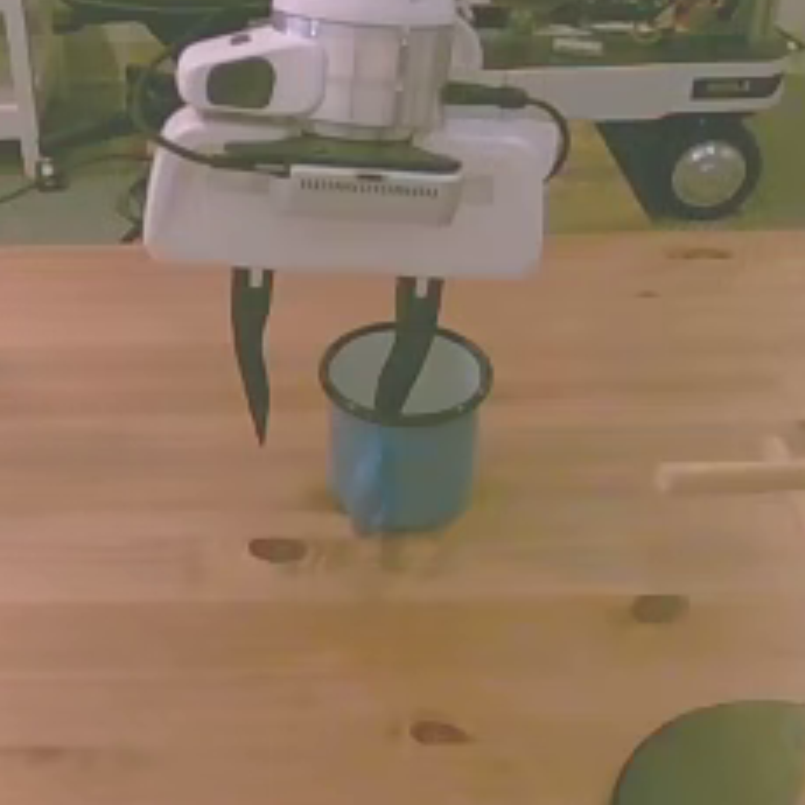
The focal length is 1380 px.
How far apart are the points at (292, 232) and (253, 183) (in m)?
0.031
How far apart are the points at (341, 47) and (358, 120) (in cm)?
3.5
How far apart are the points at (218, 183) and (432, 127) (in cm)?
10.7
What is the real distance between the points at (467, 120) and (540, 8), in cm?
8.8
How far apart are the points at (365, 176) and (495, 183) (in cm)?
6.4
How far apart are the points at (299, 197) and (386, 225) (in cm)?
4.6
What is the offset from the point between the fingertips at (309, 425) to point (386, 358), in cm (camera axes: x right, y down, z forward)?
3.8, -3.6, -2.3
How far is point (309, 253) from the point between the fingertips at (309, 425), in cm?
10.2
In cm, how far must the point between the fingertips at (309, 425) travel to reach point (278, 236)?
11.3
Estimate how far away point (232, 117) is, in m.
0.648
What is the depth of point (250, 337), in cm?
70.4
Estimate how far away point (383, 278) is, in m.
0.696
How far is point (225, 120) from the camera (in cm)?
64.8
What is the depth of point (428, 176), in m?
0.674
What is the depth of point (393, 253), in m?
0.684
